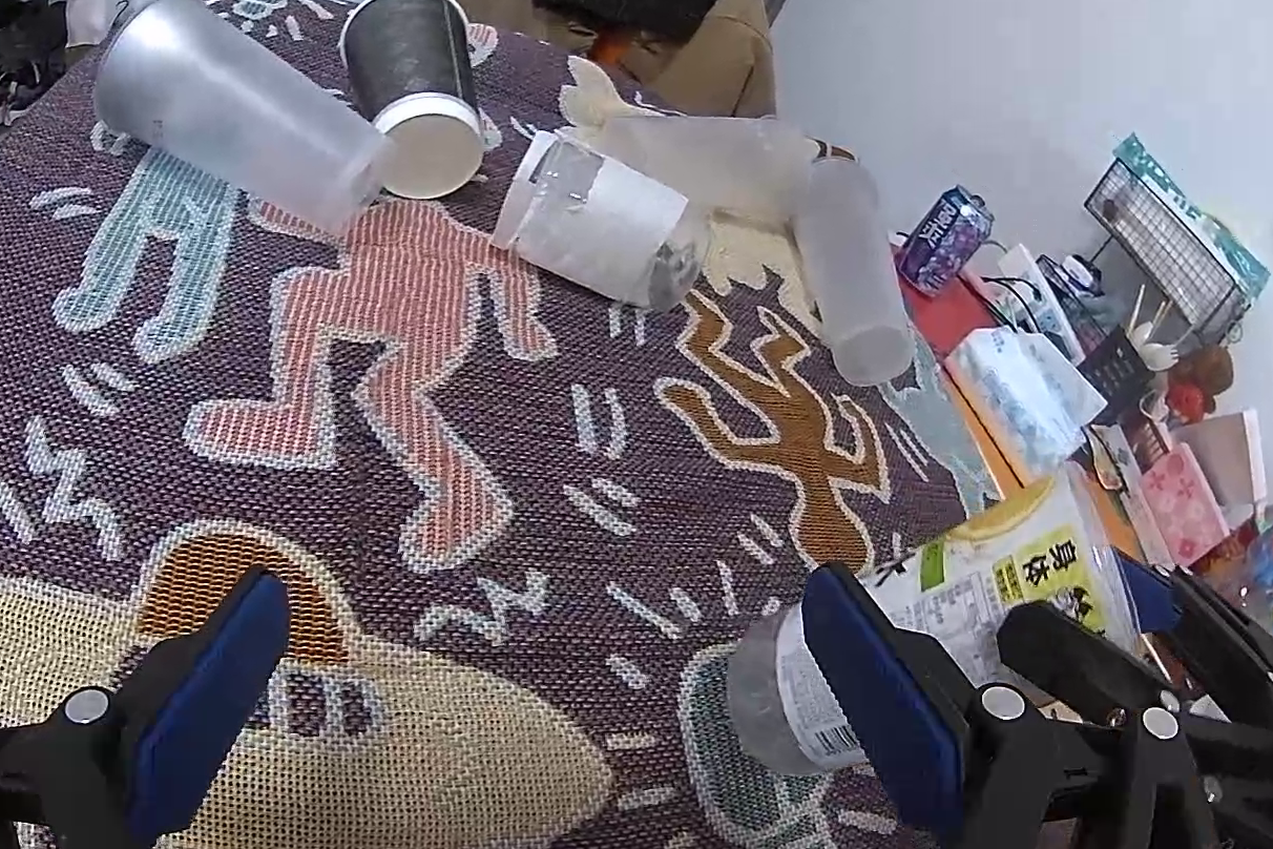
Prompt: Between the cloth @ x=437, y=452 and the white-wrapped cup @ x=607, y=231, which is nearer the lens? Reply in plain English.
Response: Measured from the camera, the closer of the white-wrapped cup @ x=607, y=231 and the cloth @ x=437, y=452 is the cloth.

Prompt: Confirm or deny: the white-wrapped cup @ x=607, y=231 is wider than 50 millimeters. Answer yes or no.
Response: yes

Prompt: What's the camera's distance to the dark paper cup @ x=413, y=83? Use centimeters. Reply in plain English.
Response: Relative to the camera, the dark paper cup @ x=413, y=83 sits at a depth of 31.3 centimeters.

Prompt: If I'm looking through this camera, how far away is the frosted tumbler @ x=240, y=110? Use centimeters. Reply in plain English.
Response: The depth of the frosted tumbler @ x=240, y=110 is 26.3 centimeters.

